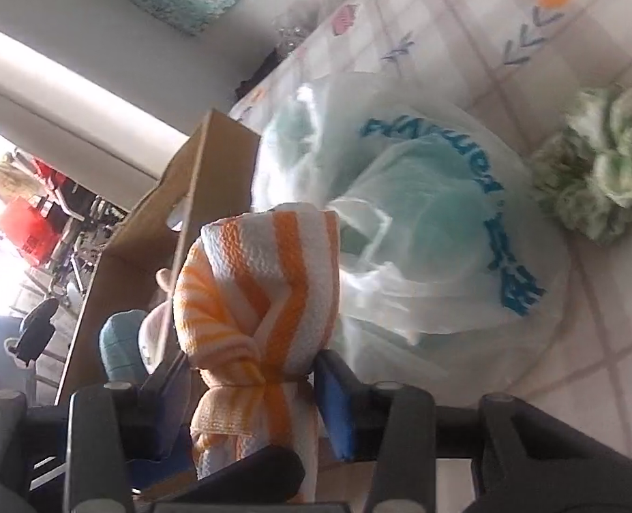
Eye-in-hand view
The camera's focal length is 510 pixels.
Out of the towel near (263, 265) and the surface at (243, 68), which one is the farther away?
surface at (243, 68)
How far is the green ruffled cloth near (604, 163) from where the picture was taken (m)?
0.21
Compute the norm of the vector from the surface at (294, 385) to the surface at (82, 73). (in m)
2.01
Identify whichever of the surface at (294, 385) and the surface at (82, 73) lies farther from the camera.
surface at (82, 73)
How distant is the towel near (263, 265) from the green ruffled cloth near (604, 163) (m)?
0.18
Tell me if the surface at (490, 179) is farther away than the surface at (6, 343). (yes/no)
No.
